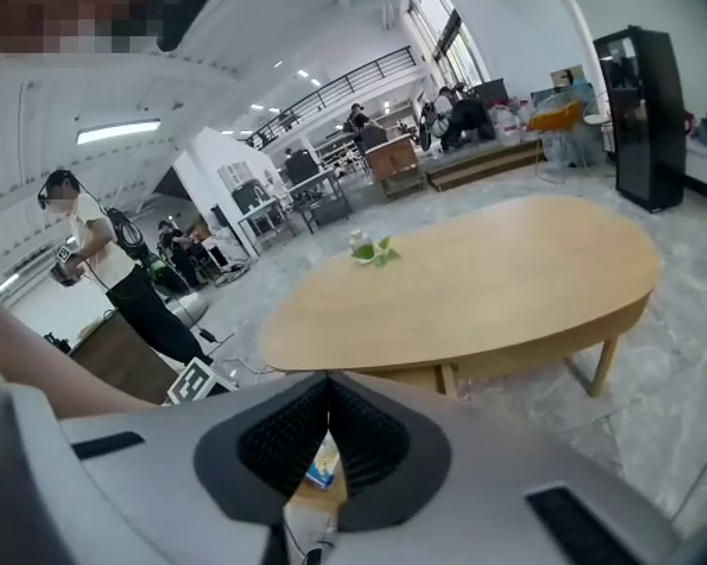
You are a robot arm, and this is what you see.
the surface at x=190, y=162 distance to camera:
3.26 m
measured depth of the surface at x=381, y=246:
0.63 m
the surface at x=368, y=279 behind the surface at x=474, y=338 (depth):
0.26 m
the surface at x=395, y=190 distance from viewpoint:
2.92 m
